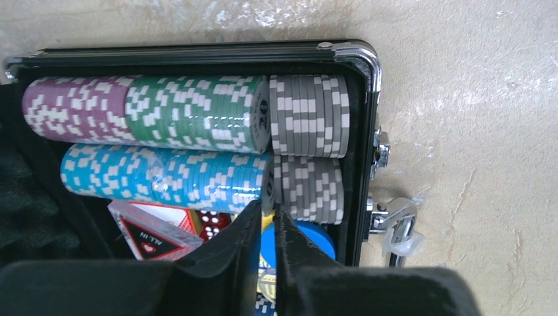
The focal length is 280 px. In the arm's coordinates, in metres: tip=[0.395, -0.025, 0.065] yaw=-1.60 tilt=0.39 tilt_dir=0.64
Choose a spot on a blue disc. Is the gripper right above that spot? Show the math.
Blue disc: pixel (320, 234)
Spot straight below the gripper: (272, 196)
Gap right in the picture ~ 0.028 m
Gap up in the picture ~ -0.026 m
Picture right, in the arm's axes = (cos(yaw), sin(yaw)) = (cos(-1.60), sin(-1.60)) = (-0.029, -1.000)
Picture up, in the arm's axes = (-sin(yaw), cos(yaw)) = (1.000, -0.029)
Move = gap right * picture right + gap up * picture up = 0.028 * (-0.029, -1.000) + (-0.026) * (1.000, -0.029) = (-0.027, -0.027) m
New position = tip + move = (0.395, -0.025) + (-0.027, -0.027) = (0.368, -0.052) m
Distance to move = sqrt((-0.027)**2 + (-0.027)**2) = 0.038 m
Lined up (within 0.02 m)? 0.038 >= 0.02, so no
